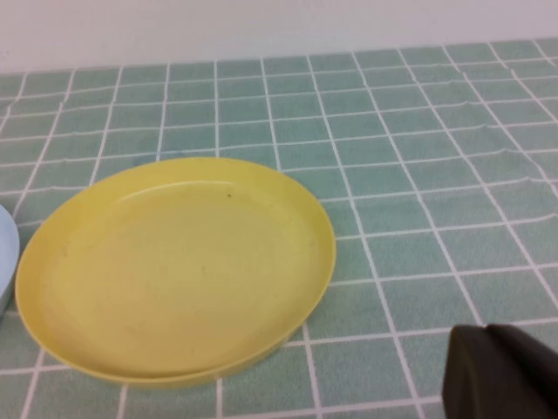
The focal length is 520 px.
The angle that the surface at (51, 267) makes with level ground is 34 degrees.
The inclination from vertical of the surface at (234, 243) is 90 degrees.
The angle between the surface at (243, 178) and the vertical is 46 degrees.
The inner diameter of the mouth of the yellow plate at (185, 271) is 18.5 cm.
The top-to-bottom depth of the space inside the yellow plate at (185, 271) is 1.6 cm.
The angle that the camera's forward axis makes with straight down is 50 degrees.
